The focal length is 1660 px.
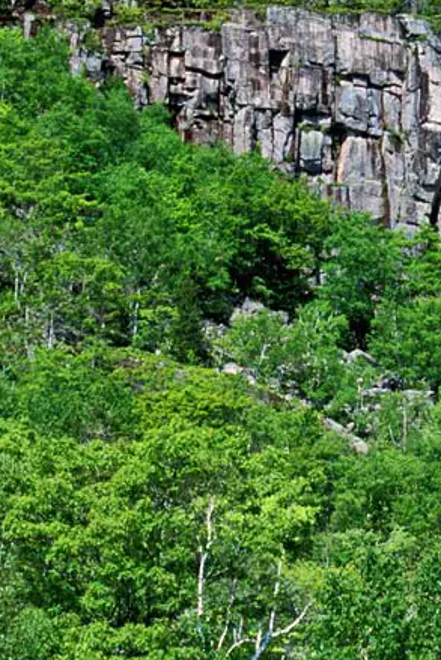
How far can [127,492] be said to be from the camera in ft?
101

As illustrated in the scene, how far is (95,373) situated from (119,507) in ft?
108

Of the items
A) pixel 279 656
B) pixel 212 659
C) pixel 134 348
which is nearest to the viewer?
pixel 212 659

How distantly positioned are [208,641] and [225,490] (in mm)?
3852

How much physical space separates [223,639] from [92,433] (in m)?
23.8

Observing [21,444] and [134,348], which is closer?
[21,444]

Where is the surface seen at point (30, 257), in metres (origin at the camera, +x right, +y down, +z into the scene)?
(-8.57, -3.24, 76.05)

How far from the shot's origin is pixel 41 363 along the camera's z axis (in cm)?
6239

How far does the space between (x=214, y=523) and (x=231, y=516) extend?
1.61ft

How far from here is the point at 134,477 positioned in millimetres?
30601

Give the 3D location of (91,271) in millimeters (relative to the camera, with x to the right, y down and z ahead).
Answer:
(-5744, -2583, 74543)

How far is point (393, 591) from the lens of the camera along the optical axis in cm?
2909

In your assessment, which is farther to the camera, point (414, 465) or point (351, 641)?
point (414, 465)

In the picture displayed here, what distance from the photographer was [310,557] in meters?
40.2

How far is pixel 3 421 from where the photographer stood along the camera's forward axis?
1675 inches

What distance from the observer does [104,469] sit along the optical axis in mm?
33894

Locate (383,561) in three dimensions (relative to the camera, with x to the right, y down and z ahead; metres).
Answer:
(2.98, 4.25, 30.11)

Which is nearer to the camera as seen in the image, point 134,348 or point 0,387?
point 0,387

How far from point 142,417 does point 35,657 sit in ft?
89.1

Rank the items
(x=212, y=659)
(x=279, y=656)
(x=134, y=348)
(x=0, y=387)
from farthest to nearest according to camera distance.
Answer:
1. (x=134, y=348)
2. (x=0, y=387)
3. (x=279, y=656)
4. (x=212, y=659)

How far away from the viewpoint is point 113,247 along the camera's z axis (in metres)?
79.6

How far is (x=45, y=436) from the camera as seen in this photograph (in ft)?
146

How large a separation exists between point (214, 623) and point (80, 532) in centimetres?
291
